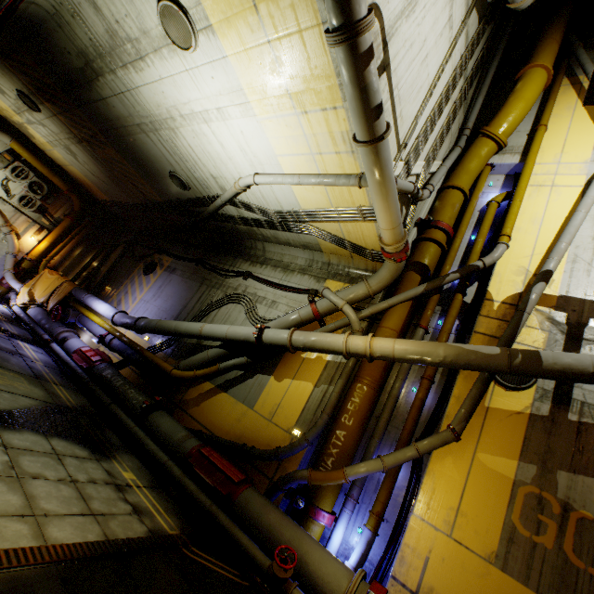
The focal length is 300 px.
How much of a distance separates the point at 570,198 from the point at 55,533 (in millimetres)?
12077

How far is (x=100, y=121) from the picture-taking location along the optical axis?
9.78 metres

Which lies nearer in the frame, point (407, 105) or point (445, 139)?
point (407, 105)

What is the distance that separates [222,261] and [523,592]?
11.8m

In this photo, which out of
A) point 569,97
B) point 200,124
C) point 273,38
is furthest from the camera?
point 569,97

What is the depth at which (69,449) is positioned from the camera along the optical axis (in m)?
5.16

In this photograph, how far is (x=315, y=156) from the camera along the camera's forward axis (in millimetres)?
6457

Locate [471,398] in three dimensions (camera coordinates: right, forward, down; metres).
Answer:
(3.45, 5.86, 2.01)

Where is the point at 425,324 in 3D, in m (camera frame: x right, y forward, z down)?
(3.27, 7.55, 0.70)

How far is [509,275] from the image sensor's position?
7.34 meters

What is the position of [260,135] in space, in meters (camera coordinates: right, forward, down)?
(-0.83, 6.76, -3.67)

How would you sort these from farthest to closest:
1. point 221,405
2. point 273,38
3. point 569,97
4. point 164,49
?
point 569,97 > point 221,405 > point 164,49 > point 273,38

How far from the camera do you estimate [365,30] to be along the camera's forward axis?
3.71 m

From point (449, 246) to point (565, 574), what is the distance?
7.28m

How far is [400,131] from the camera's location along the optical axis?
667 cm

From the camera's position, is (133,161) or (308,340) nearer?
(308,340)

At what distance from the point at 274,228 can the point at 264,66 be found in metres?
4.85

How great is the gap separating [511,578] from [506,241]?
6709 mm

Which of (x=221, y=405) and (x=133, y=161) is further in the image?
(x=133, y=161)

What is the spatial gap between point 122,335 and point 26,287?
27.4 ft

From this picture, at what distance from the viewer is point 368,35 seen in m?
3.86

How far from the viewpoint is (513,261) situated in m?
7.49

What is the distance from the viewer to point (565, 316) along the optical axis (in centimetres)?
638
